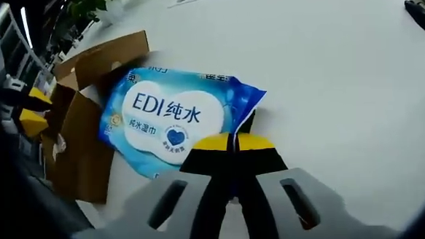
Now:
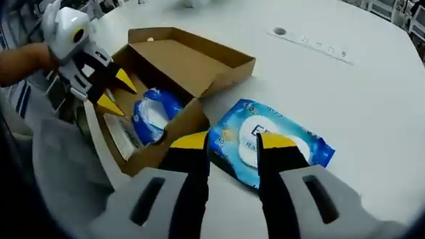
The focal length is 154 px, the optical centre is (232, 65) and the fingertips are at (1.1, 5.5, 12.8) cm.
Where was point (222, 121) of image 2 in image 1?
[109, 106]
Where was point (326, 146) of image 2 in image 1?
[244, 86]
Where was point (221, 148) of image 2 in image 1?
[109, 136]
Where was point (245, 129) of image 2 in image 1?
[126, 104]
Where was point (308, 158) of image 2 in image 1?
[223, 115]
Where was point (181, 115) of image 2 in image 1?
[69, 113]
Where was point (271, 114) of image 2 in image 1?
[155, 74]
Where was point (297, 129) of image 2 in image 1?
[192, 79]
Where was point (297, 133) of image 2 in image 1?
[194, 86]
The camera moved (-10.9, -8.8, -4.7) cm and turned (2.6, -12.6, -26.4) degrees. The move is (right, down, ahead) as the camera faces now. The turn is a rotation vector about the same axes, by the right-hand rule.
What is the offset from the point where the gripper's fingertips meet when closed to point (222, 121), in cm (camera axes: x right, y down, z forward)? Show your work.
In image 1: (109, 106)
Lens distortion: too large to triangulate
Depth by eye ≈ 21.8 cm
Right of the camera ≈ -1.5 cm
Down from the camera ≈ 8.3 cm
From the fingertips = (right, down, depth) - fingertips = (-1.5, 8.3, 21.8) - (1.1, 5.5, 12.8) = (-2.6, 2.8, 9.0) cm
Is that point where the fingertips would close? no
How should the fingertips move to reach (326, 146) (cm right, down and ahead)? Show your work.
In image 1: (244, 86)
Lens distortion: too large to triangulate
Depth by eye ≈ 17.1 cm
Right of the camera ≈ 13.7 cm
Down from the camera ≈ 11.7 cm
From the fingertips = (right, down, depth) - fingertips = (13.7, 11.7, 17.1) - (1.1, 5.5, 12.8) = (12.6, 6.2, 4.3) cm
Is that point where the fingertips would close? no
